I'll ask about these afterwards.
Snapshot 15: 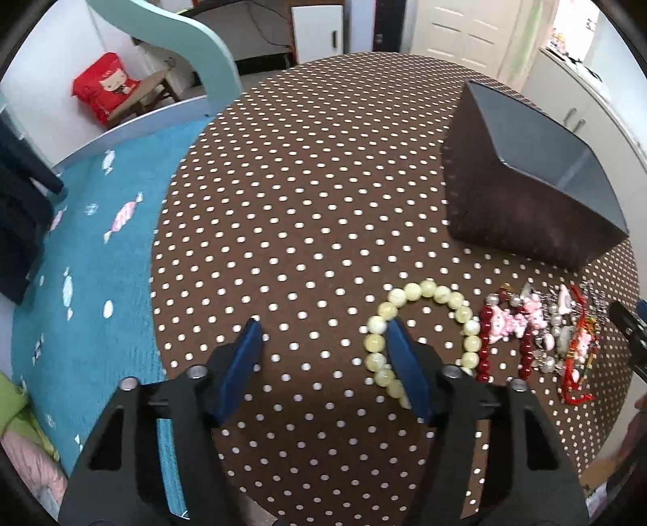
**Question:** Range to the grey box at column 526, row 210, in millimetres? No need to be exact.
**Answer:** 101

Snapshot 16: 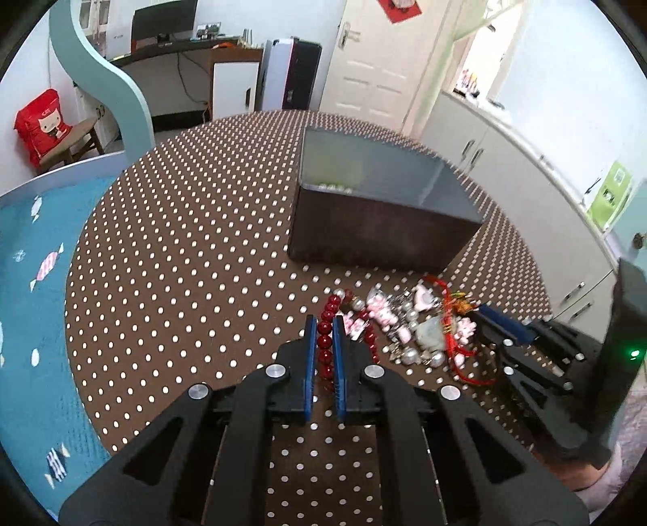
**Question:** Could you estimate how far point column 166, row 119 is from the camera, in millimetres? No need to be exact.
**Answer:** 1582

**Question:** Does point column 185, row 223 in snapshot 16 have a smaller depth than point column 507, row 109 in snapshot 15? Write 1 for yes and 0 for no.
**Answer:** 0

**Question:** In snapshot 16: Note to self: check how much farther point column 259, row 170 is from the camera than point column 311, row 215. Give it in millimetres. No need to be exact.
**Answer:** 98

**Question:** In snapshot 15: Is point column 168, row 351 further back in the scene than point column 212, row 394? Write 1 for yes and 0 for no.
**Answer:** 1

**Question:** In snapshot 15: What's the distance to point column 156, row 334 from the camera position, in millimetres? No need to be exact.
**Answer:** 125

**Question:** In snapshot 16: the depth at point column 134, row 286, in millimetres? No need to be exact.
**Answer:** 144

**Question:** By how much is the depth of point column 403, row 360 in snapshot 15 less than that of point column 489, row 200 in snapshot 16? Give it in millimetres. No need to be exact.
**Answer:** 256

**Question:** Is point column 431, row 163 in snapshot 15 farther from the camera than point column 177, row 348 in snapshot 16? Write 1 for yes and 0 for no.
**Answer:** 1

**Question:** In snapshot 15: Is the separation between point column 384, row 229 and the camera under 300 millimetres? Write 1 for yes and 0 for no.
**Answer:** 1

